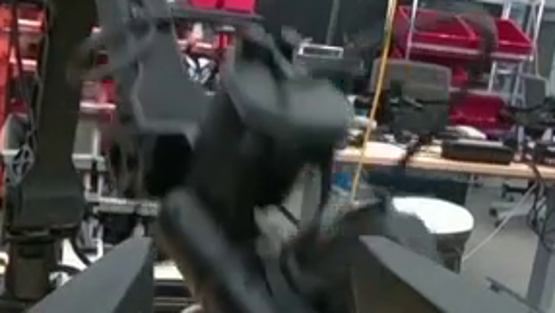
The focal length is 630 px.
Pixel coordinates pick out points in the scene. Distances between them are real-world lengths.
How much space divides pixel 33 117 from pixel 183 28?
1675mm

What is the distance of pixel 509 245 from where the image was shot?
12.974ft

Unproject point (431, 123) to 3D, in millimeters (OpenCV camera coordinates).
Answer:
(694, -153, 3006)

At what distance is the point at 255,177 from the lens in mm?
306

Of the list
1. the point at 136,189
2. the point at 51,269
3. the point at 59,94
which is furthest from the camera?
the point at 51,269

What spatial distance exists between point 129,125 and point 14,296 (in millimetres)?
353

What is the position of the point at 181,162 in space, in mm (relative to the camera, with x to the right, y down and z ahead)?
(-55, 3, 352)

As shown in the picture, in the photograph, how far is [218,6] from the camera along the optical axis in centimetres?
219.3

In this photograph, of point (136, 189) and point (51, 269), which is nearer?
point (136, 189)

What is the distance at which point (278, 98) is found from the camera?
11.95 inches

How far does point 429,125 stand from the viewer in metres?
3.004

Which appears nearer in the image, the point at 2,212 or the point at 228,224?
the point at 228,224

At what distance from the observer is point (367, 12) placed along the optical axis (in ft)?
16.266

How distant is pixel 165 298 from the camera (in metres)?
0.691

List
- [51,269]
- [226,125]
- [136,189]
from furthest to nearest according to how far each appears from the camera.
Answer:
[51,269] → [136,189] → [226,125]

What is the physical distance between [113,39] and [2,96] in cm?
229.6

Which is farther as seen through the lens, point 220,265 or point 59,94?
point 59,94

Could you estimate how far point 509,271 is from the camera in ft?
11.650

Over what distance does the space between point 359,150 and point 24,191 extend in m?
1.872

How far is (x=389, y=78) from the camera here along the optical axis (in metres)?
3.064

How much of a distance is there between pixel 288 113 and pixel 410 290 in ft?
0.697

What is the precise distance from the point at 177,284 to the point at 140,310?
2.165 feet

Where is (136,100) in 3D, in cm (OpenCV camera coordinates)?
(-8.6, -3.4, 37.3)
